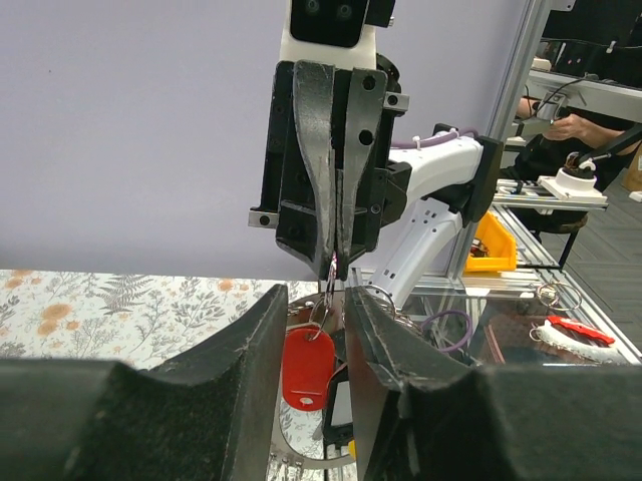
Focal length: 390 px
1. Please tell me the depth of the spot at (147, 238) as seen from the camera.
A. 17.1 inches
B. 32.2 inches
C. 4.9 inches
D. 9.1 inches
B.
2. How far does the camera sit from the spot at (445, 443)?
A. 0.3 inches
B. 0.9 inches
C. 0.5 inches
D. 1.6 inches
D.
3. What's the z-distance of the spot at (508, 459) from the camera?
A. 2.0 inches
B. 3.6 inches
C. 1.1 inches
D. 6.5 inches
C.
